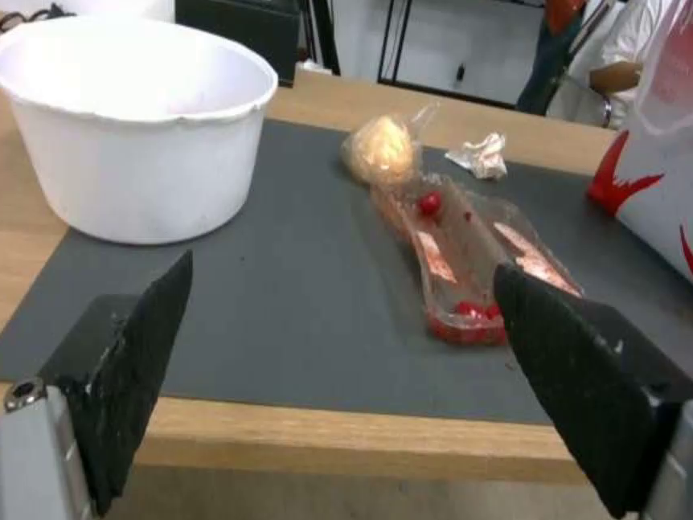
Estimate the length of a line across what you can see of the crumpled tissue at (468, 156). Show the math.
Physical size ≈ 7.4 cm
Edges: (446, 158), (502, 155)
Size in pixels = √((502 − 446)² + (158 − 155)²) = 56 px
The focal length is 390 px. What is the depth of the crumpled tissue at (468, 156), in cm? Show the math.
Depth = focal length × physical size ÷ size in pixels = 390 × 7.4 ÷ 56 = 51.5 cm
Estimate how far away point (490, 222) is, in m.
0.453
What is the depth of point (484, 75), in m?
3.119
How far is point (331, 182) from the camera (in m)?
0.457
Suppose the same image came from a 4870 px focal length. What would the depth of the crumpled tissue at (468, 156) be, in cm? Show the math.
Depth = focal length × physical size ÷ size in pixels = 4870 × 7.4 ÷ 56 = 643.5 cm
